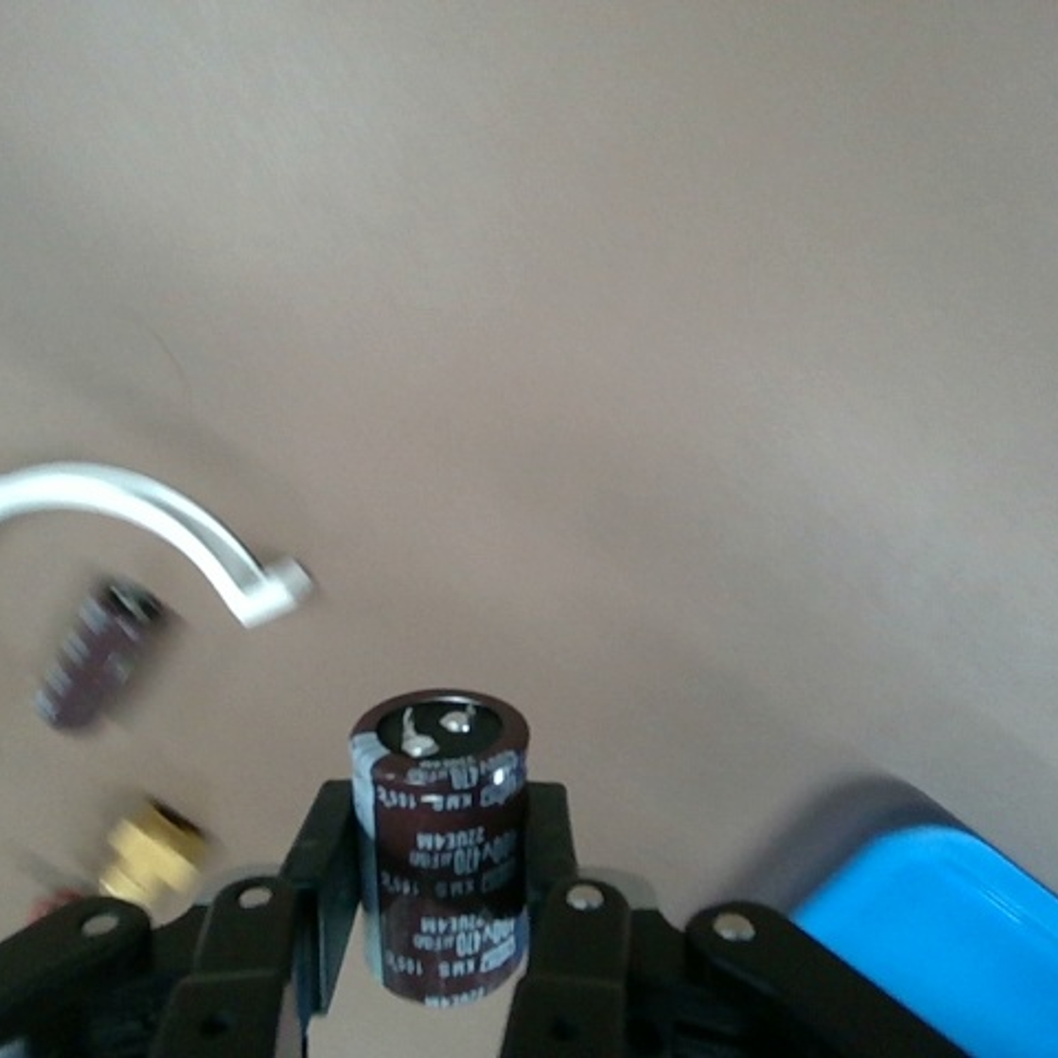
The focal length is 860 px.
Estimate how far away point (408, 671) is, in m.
0.375
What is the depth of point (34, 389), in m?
0.344
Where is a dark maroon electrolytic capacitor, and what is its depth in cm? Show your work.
Position in the image: (441, 851)
Edges: (439, 691), (439, 1006)
Size in pixels = 1006 - 691 = 315 px
Real size ~ 5.2 cm
Distance from the camera = focal length * real size / size in pixels = 860 * 5.2 / 315 = 14.2 cm
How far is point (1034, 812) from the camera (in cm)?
39.2
